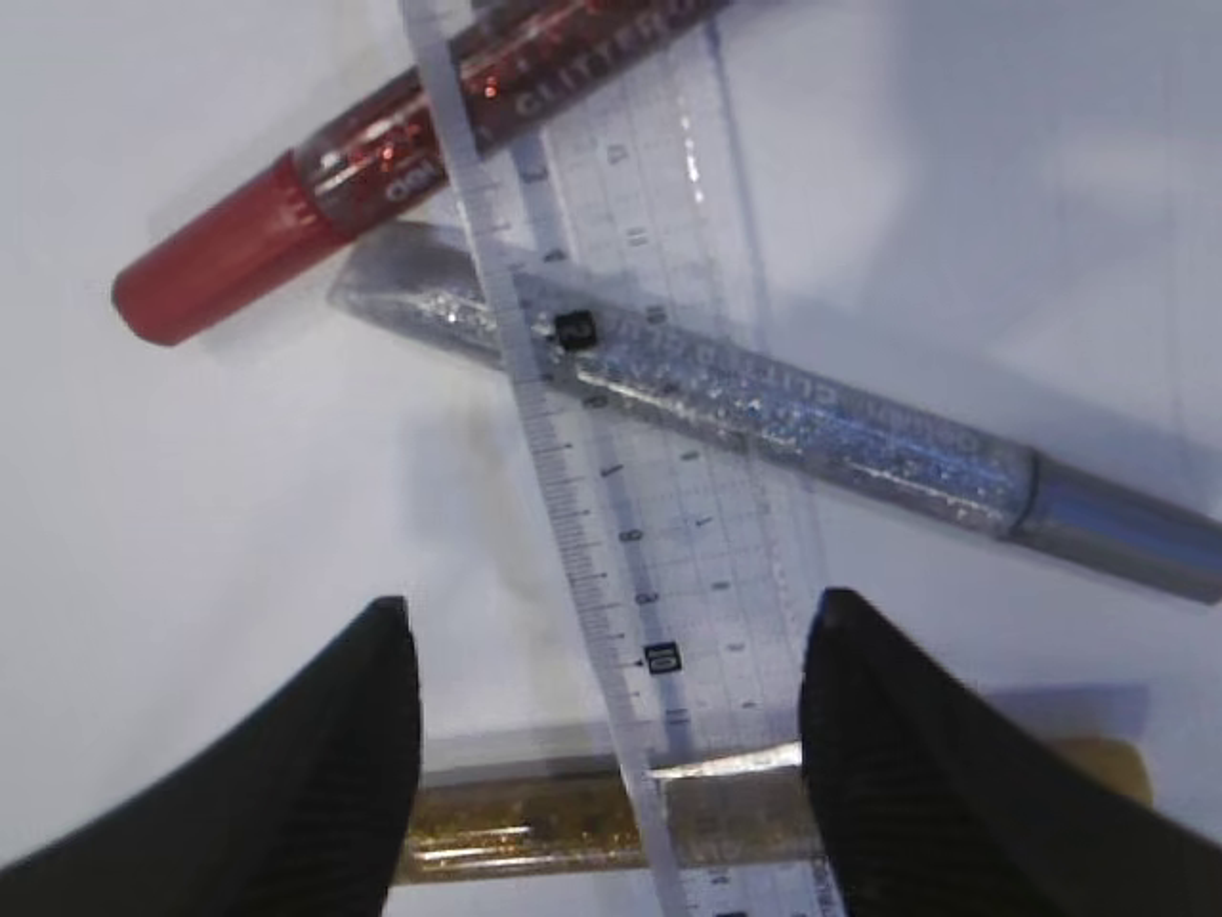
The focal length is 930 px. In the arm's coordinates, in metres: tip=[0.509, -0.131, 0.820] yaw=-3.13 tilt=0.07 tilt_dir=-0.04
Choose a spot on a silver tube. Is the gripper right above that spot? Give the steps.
Silver tube: at (409, 281)
Spot straight below the gripper: (614, 517)
Gap right in the picture ≈ -0.027 m
Gap up in the picture ≈ 0.038 m
Picture right, in the arm's axes = (cos(yaw), sin(yaw)) = (cos(-3.13), sin(-3.13)) = (-1.000, -0.012)
Picture up, in the arm's axes = (-sin(yaw), cos(yaw)) = (0.012, -1.000)
Move = gap right * picture right + gap up * picture up = -0.027 * (-1.000, -0.012) + 0.038 * (0.012, -1.000) = (0.027, -0.038) m
Target = tip + move = (0.509, -0.131) + (0.027, -0.038) = (0.536, -0.169) m
Distance to move = sqrt(0.027^2 + (-0.038)^2) = 0.047 m
Lined up (within 0.02 m)? 0.047 >= 0.02, so no
